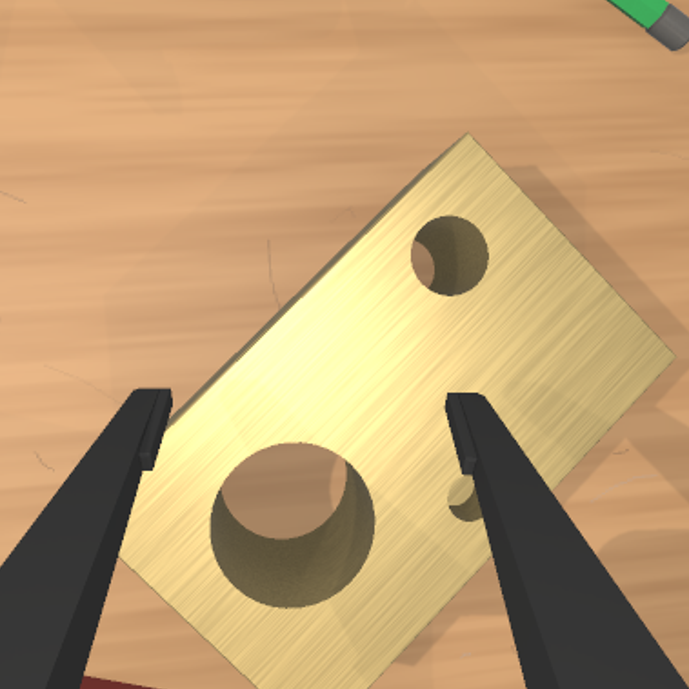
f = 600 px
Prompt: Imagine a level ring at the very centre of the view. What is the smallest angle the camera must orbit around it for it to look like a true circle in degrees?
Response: Approx. 9°

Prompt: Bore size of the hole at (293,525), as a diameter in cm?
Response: Approx. 3.8 centimeters

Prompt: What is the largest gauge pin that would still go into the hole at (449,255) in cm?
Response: Approx. 1.9 centimeters

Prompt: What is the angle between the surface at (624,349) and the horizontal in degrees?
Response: Approx. 0°

